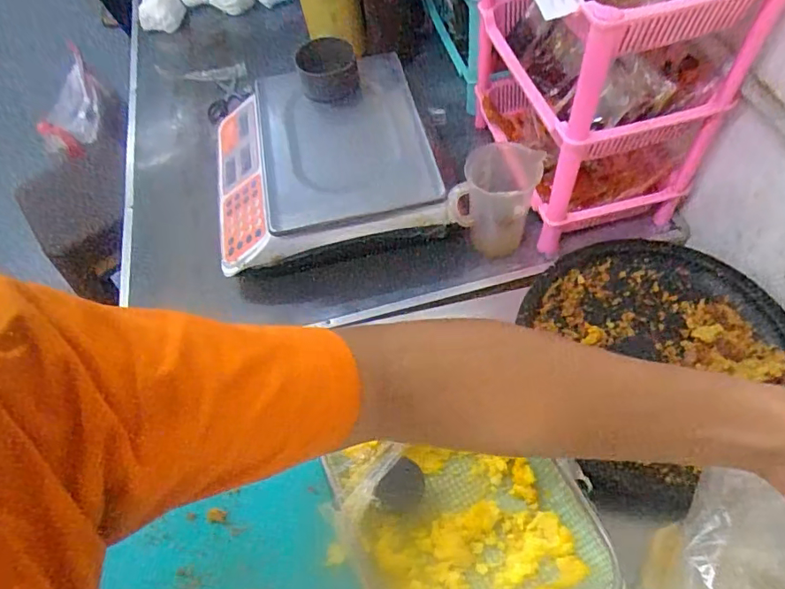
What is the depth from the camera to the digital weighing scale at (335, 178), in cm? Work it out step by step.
Edge pixels: (217, 190), (429, 140)
True span across the view: about 31.7 cm
Span in pixels = sqrt((429 - 217)^2 + (190 - 140)^2) = 218 px
Focal length: about 530 px
Distance from the camera = focal length * true span / span in pixels = 530 * 31.7 / 218 = 77.1 cm
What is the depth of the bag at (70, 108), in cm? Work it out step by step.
Edge pixels: (85, 62), (49, 151)
True span across the view: about 25.2 cm
Span in pixels = sqrt((85 - 49)^2 + (151 - 62)^2) = 96 px
Distance from the camera = focal length * true span / span in pixels = 530 * 25.2 / 96 = 139.1 cm
